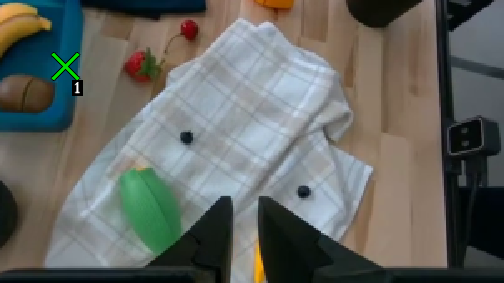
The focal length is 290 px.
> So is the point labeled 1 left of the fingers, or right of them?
Left.
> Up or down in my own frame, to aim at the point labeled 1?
Up.
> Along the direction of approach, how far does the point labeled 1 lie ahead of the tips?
0.213 m.
